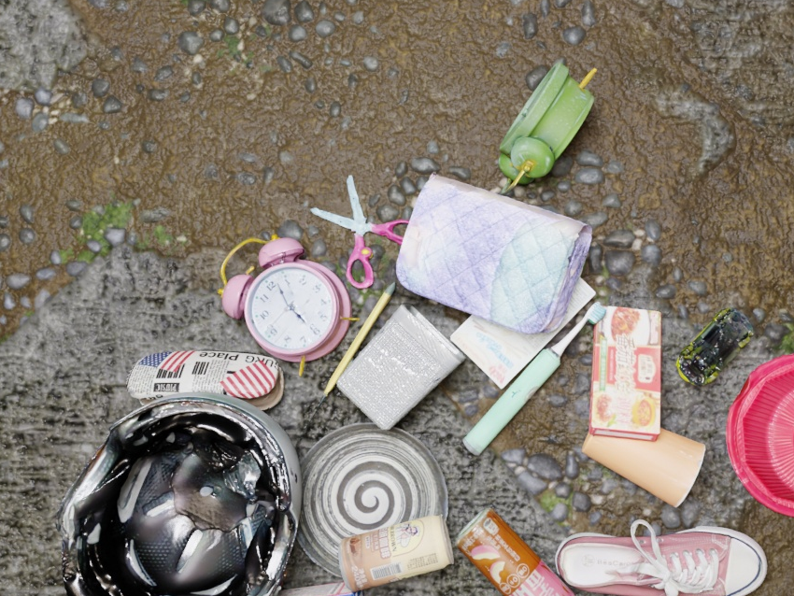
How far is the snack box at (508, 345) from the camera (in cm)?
98.6
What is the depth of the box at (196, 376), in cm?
94.4
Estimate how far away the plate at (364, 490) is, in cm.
97.5
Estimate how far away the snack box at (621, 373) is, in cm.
95.8
